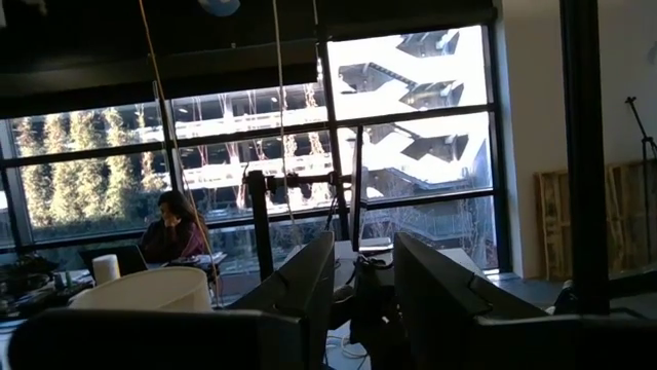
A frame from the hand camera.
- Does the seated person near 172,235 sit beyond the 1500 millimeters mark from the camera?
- yes
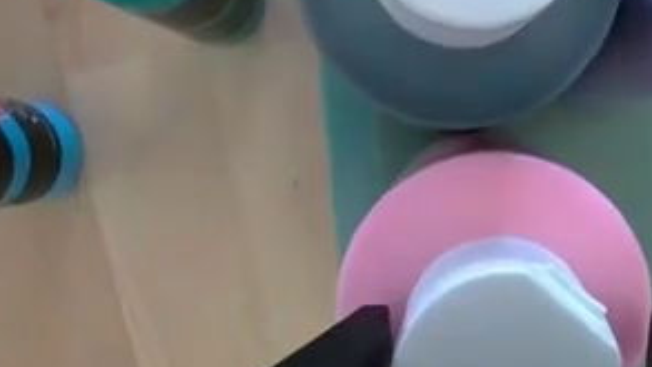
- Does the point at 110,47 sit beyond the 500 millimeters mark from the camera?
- no
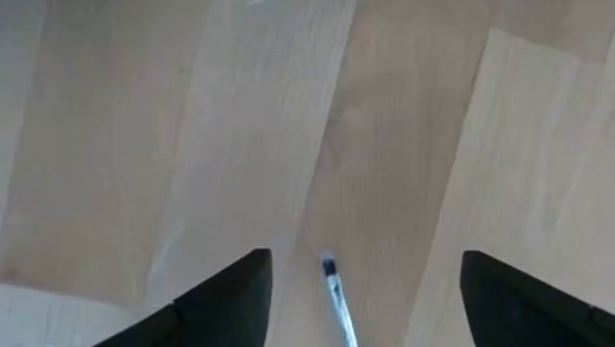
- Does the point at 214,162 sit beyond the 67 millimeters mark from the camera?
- yes
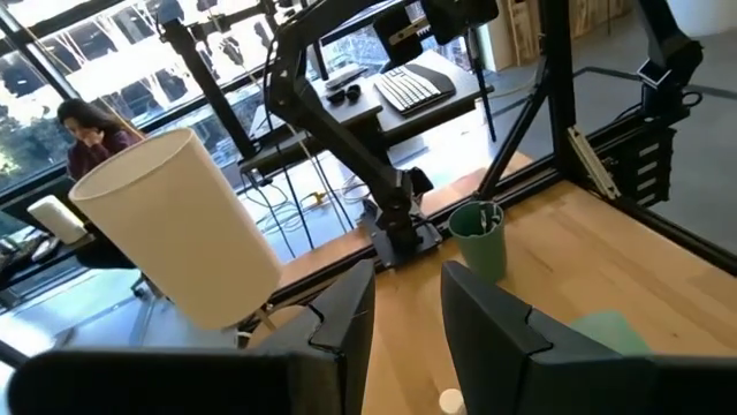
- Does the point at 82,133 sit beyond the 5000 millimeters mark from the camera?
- no
